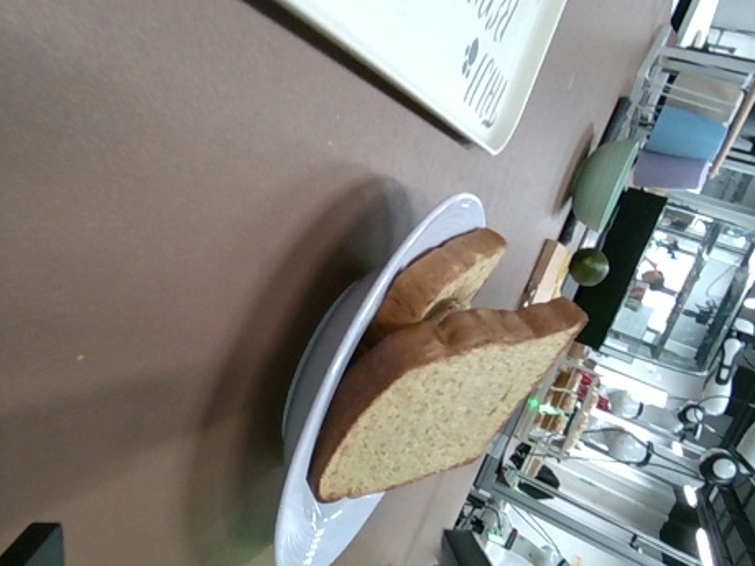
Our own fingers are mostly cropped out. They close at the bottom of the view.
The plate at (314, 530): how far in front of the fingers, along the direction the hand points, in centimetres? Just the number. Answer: 15.8
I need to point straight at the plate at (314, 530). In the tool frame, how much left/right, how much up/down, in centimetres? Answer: right 2.1, down 6.0
